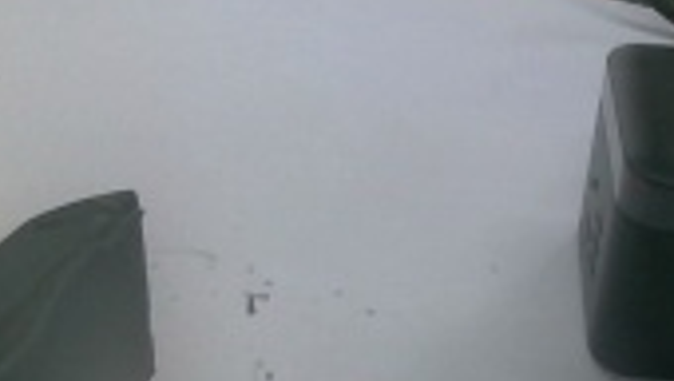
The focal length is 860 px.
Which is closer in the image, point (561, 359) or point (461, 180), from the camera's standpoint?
point (561, 359)

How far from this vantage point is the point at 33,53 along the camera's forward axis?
1.078ft

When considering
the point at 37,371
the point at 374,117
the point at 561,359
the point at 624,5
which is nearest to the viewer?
the point at 37,371

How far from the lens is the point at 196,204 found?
0.826 feet

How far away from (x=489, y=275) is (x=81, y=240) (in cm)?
14.8

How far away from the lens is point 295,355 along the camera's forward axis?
0.204 meters

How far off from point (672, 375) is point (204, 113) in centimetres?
17.0

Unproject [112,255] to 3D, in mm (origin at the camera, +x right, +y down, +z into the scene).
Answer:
(-23, 7, 91)

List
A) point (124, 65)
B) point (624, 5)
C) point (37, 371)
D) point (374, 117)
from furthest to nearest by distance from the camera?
point (624, 5), point (124, 65), point (374, 117), point (37, 371)

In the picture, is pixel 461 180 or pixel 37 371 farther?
pixel 461 180

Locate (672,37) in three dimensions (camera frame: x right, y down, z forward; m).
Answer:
(0.133, -0.061, 0.329)

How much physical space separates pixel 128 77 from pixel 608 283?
0.194 meters

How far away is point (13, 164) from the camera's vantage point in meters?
0.271

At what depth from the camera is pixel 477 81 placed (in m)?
0.300

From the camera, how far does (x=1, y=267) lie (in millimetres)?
83

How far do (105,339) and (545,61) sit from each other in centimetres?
25.2

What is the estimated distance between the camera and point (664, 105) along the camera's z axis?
17.9 cm

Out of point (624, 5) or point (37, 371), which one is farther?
point (624, 5)

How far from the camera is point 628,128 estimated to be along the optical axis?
17.5 cm

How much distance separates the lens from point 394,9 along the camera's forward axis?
349 mm

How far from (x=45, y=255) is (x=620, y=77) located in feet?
0.474

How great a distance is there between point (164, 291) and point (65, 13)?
0.571 feet

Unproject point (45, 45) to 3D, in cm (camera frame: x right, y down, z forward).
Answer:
(-10.7, -5.4, 33.2)
